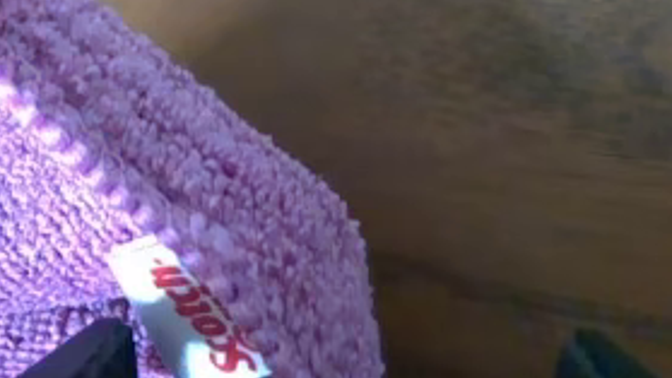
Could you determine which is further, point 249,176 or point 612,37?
point 612,37

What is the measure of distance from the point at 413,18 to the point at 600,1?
27 millimetres

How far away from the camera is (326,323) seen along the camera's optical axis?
0.08 meters

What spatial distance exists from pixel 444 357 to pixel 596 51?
4.6cm

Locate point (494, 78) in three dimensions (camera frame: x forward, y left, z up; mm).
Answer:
(109, -23, 16)

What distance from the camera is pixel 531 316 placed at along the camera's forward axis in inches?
4.08

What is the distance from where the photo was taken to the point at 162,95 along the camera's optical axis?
7.7 centimetres

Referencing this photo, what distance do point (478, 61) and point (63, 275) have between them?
6.2 cm

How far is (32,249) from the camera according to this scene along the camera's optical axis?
97mm

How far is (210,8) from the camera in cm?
12.7

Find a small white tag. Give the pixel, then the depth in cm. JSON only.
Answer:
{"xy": [191, 319], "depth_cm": 9.3}

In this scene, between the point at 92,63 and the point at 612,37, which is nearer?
the point at 92,63

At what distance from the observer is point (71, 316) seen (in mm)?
106

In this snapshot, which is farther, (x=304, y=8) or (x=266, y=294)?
(x=304, y=8)

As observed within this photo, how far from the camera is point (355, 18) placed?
0.386 feet

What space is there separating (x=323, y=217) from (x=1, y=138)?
38 mm

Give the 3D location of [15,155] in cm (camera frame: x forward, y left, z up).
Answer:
(9.1, 3.7, 0.4)

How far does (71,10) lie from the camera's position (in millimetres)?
75
